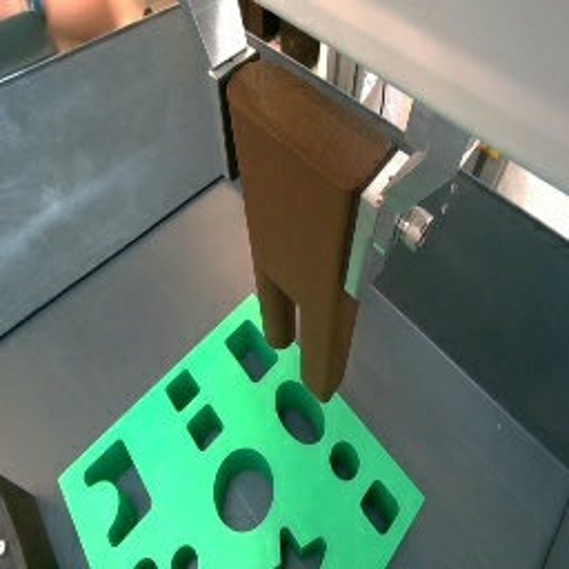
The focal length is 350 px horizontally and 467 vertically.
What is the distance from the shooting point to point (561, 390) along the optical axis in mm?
332

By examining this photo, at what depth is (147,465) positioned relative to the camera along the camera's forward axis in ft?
1.023

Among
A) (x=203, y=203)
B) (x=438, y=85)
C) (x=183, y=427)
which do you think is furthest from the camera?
(x=203, y=203)

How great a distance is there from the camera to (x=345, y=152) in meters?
0.113

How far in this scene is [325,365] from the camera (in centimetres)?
18.7

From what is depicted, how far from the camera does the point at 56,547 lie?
0.324 meters

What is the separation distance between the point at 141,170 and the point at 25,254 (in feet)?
0.571

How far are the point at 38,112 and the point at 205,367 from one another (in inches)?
13.86

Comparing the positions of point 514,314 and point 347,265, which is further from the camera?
point 514,314

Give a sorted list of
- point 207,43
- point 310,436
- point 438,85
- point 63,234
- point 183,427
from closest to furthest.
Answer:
point 438,85
point 207,43
point 183,427
point 310,436
point 63,234

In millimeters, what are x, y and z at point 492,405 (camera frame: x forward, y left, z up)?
(388, -242, -103)

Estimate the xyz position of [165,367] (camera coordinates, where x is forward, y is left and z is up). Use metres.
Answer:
(0.414, 0.134, -0.075)

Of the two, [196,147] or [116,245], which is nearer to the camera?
[116,245]

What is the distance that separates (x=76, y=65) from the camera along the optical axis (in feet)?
1.539

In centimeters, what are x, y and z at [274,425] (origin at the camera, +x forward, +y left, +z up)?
(32.9, 0.3, -10.1)

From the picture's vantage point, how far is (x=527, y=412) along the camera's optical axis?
365mm

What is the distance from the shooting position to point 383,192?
0.106 meters

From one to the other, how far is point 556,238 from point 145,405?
38.8 centimetres

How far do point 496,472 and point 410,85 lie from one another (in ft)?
1.267

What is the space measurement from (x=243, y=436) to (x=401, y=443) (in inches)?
6.76

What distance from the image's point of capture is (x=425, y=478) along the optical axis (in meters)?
0.352

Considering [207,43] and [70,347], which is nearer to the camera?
[207,43]

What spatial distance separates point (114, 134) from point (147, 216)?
100mm
